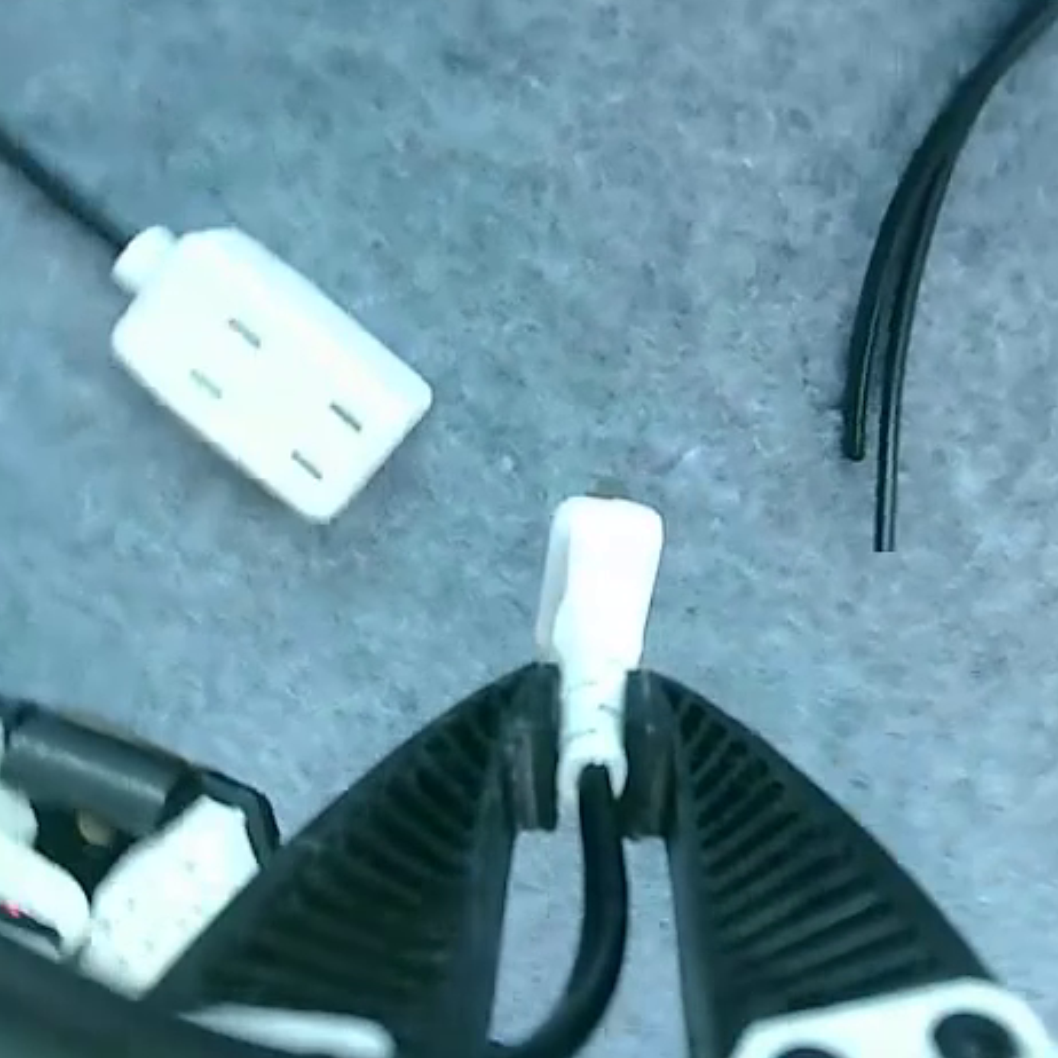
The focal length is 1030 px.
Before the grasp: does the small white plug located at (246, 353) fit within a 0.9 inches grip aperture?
No
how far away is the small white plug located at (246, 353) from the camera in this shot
181 millimeters
